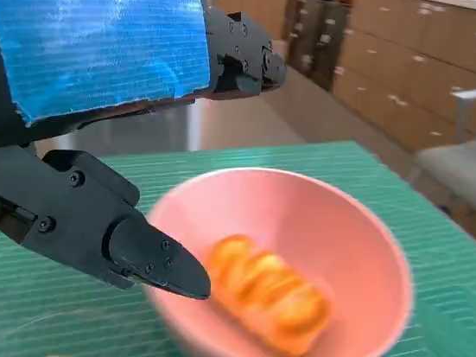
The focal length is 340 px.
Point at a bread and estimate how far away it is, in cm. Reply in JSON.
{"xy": [275, 302], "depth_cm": 25.7}
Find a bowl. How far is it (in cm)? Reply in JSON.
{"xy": [294, 214], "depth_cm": 34.2}
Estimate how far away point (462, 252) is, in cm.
38.8
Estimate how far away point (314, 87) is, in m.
2.890
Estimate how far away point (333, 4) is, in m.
2.611
